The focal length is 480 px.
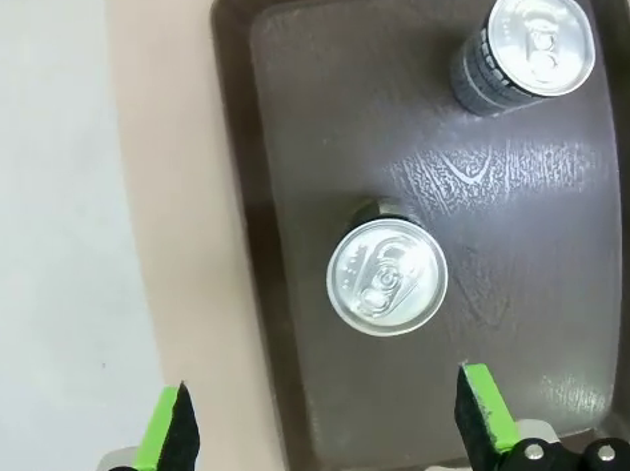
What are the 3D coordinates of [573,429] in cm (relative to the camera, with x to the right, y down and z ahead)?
(21.3, 15.6, 33.4)

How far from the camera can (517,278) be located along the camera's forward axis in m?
0.317

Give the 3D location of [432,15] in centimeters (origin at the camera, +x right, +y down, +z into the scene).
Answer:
(7.9, -14.6, 29.2)

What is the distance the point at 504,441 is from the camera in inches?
3.83

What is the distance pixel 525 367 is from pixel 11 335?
0.438 m

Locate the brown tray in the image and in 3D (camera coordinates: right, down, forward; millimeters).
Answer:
(305, 129), at (-6, -70, 314)

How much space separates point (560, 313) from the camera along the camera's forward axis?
12.54 inches

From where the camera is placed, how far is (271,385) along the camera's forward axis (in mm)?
325

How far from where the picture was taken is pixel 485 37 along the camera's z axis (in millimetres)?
188

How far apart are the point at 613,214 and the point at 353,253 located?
221mm

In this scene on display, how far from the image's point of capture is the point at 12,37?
324mm

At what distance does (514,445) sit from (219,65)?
0.269 metres

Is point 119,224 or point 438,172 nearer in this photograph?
point 438,172

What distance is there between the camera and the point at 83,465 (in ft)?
1.298

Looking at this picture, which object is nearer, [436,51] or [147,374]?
[436,51]

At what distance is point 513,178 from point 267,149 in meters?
0.167

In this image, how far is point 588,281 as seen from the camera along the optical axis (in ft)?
1.025
